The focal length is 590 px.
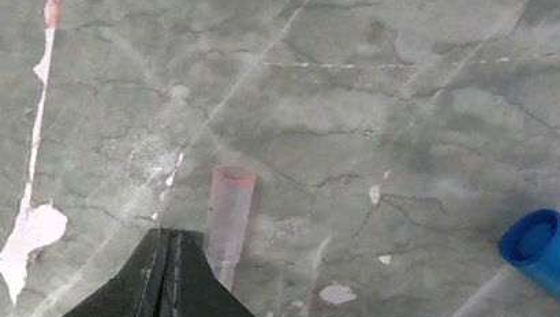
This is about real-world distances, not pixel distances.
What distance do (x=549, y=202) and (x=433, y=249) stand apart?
27 mm

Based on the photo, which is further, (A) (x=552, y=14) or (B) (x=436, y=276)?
(B) (x=436, y=276)

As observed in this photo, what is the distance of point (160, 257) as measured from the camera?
118 millimetres

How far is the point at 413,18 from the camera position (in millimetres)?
132

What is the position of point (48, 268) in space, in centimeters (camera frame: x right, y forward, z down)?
(-6.3, 15.4, 3.0)

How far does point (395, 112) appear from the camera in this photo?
0.455ft

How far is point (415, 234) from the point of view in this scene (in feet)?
0.49

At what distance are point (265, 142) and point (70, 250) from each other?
6.1 cm

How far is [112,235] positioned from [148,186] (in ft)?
0.06

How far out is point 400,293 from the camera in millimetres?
154

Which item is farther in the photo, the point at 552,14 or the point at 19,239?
the point at 19,239

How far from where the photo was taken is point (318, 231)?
0.15m

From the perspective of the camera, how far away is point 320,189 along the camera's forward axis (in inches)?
5.71

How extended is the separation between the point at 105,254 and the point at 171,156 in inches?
1.34

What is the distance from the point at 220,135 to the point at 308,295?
0.05m

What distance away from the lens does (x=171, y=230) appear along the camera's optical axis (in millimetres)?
144

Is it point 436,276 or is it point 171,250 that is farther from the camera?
point 436,276

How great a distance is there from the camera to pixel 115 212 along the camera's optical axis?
0.15 m

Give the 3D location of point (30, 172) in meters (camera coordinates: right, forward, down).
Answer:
(-0.064, 0.145, 0.004)

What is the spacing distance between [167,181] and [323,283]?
0.155 ft

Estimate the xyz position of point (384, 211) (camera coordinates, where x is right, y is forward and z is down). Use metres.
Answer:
(0.024, 0.146, 0.013)
